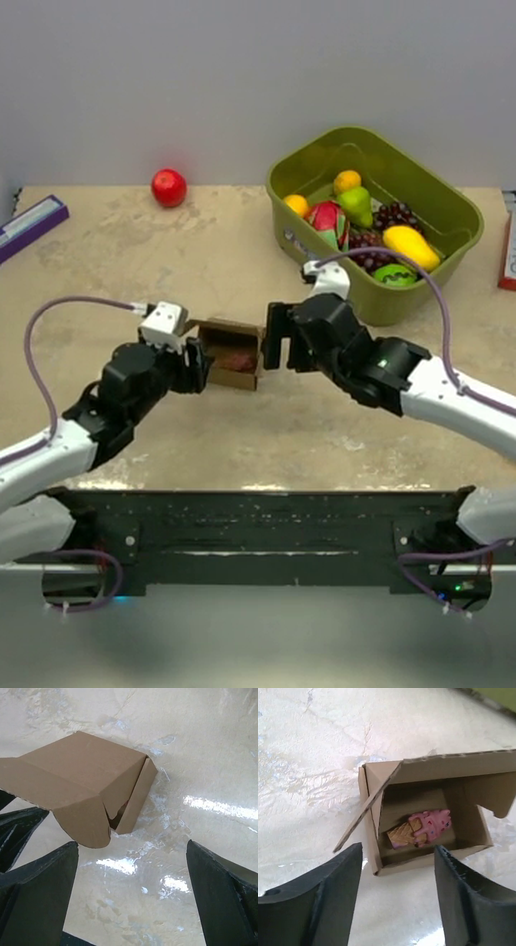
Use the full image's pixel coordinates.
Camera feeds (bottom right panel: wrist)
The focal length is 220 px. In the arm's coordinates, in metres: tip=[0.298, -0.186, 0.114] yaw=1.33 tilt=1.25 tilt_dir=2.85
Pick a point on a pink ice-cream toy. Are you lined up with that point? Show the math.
Pink ice-cream toy: at (420, 830)
Where the gripper would land if lowered vertically: (388, 866)
Offset right in the picture: about 0.032 m
Offset up in the picture: about 0.039 m
Picture right, in the arm's axes = (cos(yaw), sin(yaw)) = (cos(1.33), sin(1.33)) = (0.238, 0.971)
Picture up, in the arm's axes = (-sin(yaw), cos(yaw)) = (-0.971, 0.238)
Move = offset right * picture right + offset up * picture up = 0.032 * (0.238, 0.971) + 0.039 * (-0.971, 0.238) = (-0.030, 0.040) m
Target = tip + move = (0.298, -0.186) + (-0.030, 0.040) = (0.268, -0.146) m
Length of the move = sqrt((-0.030)^2 + 0.040^2) = 0.050 m
Lined up (within 0.02 m)? 0.050 >= 0.02, so no
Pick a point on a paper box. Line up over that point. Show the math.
Paper box: at (462, 803)
Where the gripper would land if lowered vertically: (388, 866)
Offset right in the picture: about 0.081 m
Offset up in the picture: about 0.072 m
Picture right, in the arm's axes = (cos(yaw), sin(yaw)) = (cos(1.33), sin(1.33)) = (0.238, 0.971)
Picture up, in the arm's axes = (-sin(yaw), cos(yaw)) = (-0.971, 0.238)
Move = offset right * picture right + offset up * picture up = 0.081 * (0.238, 0.971) + 0.072 * (-0.971, 0.238) = (-0.051, 0.096) m
Target = tip + move = (0.298, -0.186) + (-0.051, 0.096) = (0.247, -0.090) m
Length of the move = sqrt((-0.051)^2 + 0.096^2) = 0.109 m
Lined up before the move (within 0.02 m)? 0.109 >= 0.02, so no
